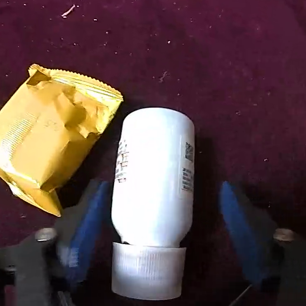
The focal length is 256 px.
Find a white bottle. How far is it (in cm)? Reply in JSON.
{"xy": [154, 176], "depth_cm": 9.6}
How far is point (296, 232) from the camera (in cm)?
11.1
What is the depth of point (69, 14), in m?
0.197
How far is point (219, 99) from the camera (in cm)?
15.2
